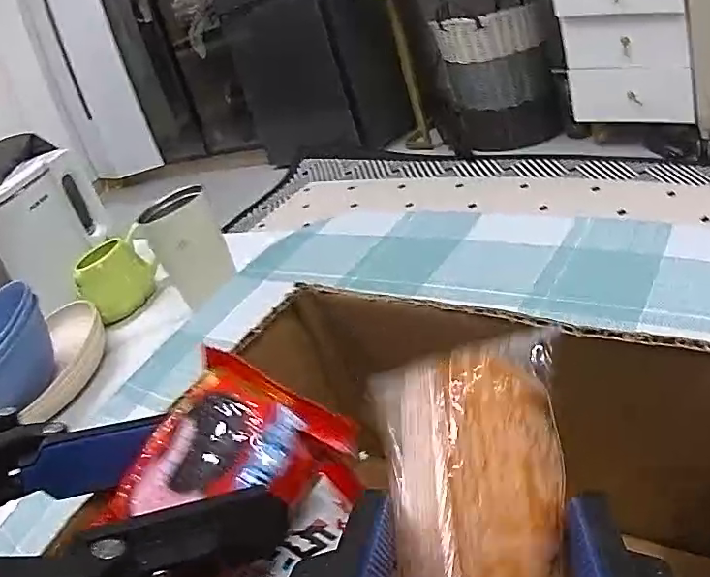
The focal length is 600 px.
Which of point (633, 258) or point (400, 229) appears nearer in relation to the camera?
point (633, 258)

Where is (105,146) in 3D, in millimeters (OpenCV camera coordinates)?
(-1742, -988, 3766)

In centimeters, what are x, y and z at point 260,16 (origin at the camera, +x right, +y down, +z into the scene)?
(-45.8, -118.1, 240.0)

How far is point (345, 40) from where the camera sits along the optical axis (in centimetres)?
224.3

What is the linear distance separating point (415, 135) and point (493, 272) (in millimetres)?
2129

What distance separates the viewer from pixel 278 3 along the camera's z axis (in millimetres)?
2289

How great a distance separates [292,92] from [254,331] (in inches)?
97.04

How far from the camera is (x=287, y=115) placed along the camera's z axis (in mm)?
2636

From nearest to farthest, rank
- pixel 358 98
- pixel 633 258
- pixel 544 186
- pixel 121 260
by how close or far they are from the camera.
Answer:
1. pixel 633 258
2. pixel 121 260
3. pixel 544 186
4. pixel 358 98

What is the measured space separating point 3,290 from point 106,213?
1.199 feet

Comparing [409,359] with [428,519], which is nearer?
[428,519]

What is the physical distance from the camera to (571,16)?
160.7 centimetres

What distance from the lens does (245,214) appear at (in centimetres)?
241.5

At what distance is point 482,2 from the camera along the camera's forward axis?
82.86 inches

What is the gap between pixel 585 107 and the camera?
1780 millimetres

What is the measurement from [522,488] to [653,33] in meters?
1.780

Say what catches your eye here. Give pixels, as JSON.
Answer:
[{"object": "long clear-wrapped orange bread pack", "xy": [491, 467]}]

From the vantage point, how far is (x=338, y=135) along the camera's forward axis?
98.87 inches
